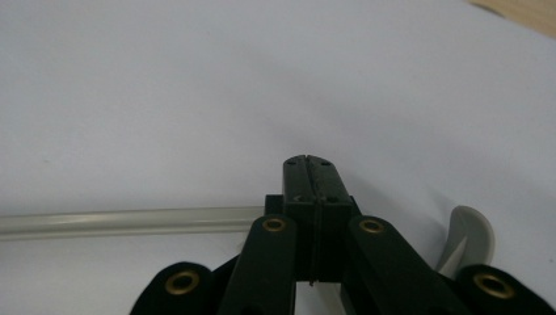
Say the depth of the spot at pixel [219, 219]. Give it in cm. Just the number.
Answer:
13.0
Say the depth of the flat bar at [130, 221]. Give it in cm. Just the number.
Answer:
13.5
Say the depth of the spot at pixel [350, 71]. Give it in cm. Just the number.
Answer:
17.3
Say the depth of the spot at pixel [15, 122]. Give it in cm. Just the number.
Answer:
16.1
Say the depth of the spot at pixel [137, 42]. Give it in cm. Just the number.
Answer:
18.4
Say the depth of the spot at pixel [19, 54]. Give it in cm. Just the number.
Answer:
18.1
